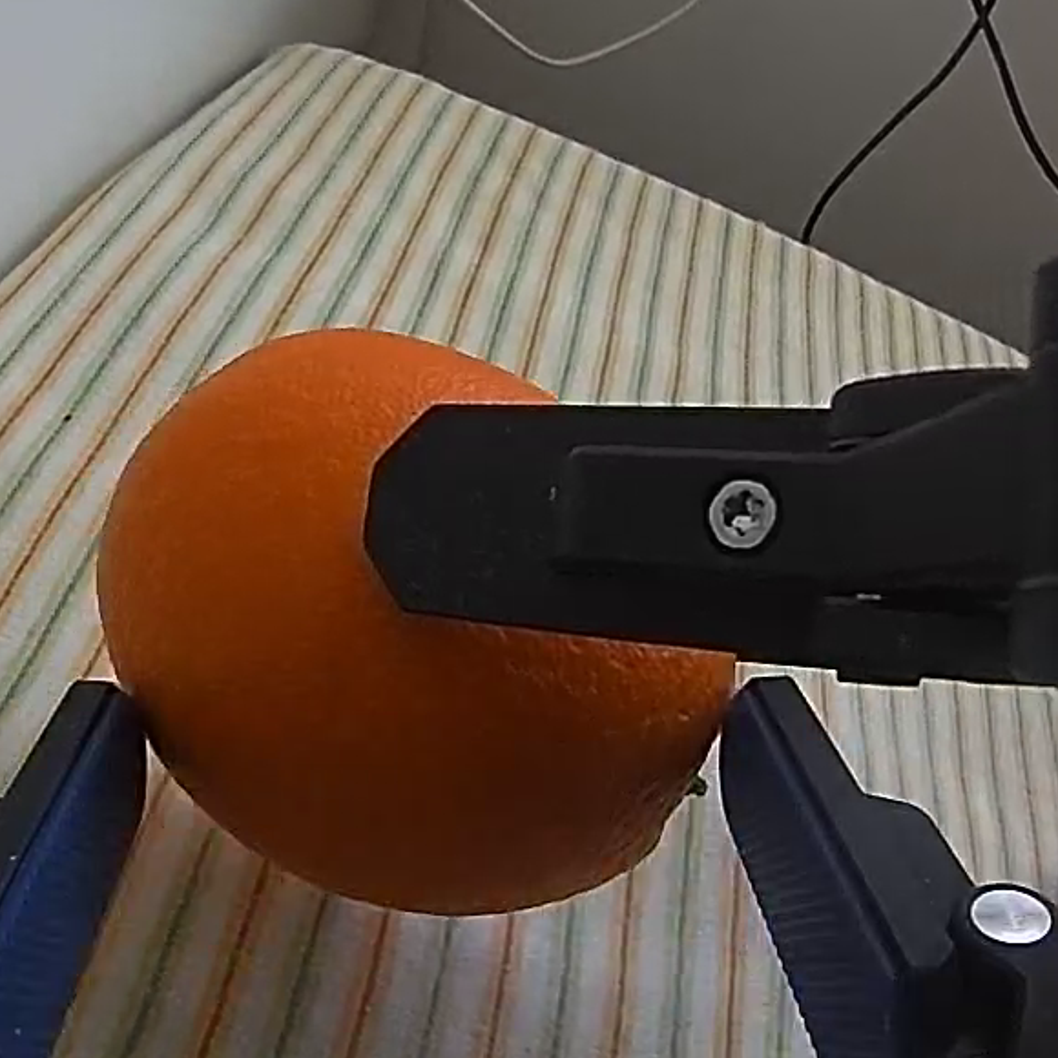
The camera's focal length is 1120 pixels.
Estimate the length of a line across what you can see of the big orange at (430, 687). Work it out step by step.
Physical size ≈ 6.8 cm
Endpoints: (213, 374), (573, 892)
Size in pixels = √((573 - 213)² + (892 - 374)²) = 631 px
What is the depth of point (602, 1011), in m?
0.146
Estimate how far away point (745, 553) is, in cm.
7.3
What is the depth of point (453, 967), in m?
0.146
